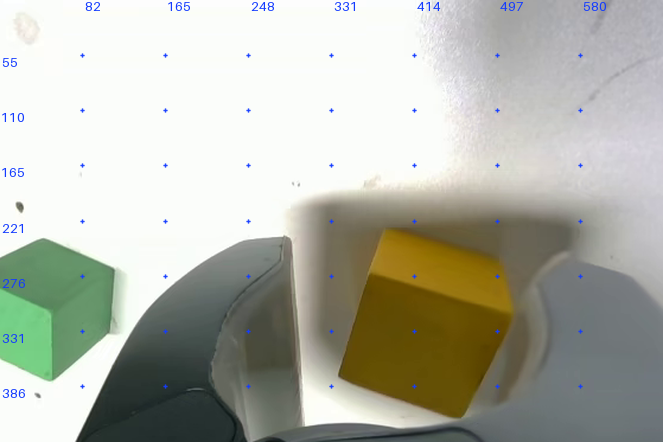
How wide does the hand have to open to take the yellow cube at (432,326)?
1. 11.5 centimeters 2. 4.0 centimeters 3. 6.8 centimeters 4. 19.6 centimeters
2. 4.0 centimeters

